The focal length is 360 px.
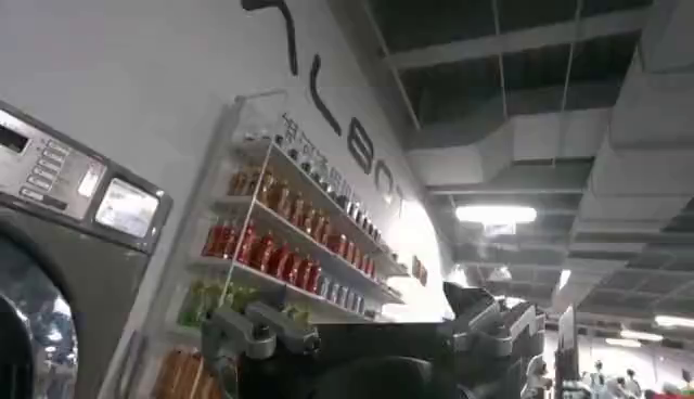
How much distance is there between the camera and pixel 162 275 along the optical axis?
166.1 cm

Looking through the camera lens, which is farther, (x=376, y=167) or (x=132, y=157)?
(x=376, y=167)

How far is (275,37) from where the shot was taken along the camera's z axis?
238.8 centimetres

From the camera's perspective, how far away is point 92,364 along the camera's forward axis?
62.4cm

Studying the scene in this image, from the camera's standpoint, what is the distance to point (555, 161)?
4.898 m

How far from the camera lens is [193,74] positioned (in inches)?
70.67

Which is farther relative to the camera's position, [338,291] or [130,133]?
[338,291]

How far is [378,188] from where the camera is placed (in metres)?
4.005

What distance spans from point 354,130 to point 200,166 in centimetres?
187.3

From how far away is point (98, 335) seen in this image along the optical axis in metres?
0.632

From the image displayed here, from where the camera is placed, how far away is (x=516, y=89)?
13.759ft

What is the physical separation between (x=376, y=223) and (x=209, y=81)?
2.475m

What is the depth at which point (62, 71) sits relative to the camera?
4.216 feet

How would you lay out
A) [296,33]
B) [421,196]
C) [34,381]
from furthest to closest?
[421,196], [296,33], [34,381]

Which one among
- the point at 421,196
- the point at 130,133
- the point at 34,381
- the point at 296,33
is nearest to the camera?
the point at 34,381

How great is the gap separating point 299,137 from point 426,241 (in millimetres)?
3746

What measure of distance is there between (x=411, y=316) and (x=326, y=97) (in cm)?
336.2

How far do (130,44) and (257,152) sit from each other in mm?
696

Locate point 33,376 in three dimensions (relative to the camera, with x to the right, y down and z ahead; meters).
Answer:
(-0.487, 0.260, 0.545)

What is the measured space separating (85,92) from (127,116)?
171 millimetres

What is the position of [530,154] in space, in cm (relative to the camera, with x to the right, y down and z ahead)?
(232.9, -67.6, 464.0)

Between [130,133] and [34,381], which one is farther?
[130,133]

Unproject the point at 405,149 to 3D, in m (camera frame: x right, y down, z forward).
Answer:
(0.715, -0.767, 4.799)
